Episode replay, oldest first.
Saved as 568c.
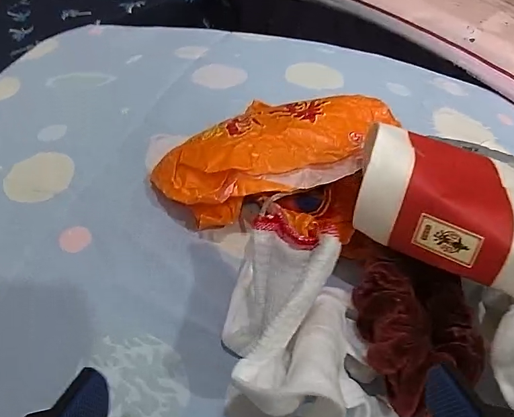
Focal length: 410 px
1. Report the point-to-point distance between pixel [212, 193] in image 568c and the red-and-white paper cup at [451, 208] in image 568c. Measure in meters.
0.109 meters
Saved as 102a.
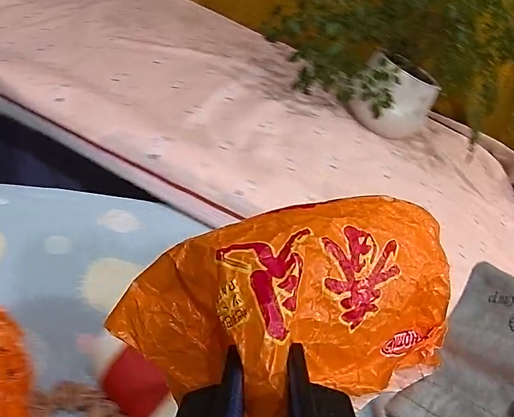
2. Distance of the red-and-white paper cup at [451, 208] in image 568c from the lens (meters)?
0.151 meters
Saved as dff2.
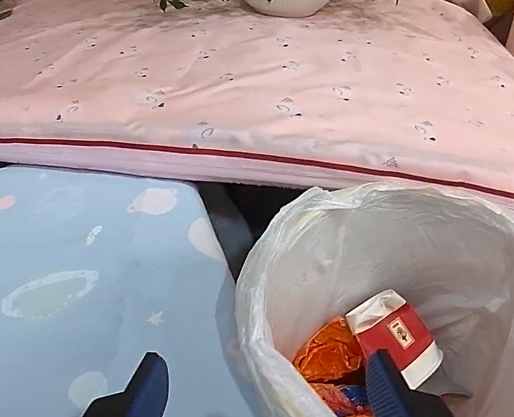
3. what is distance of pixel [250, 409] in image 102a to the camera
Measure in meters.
0.107 meters
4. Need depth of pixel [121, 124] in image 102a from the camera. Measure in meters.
0.452 meters
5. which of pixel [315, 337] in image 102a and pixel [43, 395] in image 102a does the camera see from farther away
pixel [43, 395] in image 102a
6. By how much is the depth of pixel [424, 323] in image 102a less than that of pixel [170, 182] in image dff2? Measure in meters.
0.200 meters
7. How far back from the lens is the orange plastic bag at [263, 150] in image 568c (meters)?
0.200 meters
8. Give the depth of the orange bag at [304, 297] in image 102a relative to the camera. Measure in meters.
0.121 meters
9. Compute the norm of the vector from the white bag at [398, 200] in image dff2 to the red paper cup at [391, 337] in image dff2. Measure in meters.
0.124 meters
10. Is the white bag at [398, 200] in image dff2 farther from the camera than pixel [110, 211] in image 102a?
no
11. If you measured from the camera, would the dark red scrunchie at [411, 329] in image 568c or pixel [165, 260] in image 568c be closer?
the dark red scrunchie at [411, 329] in image 568c
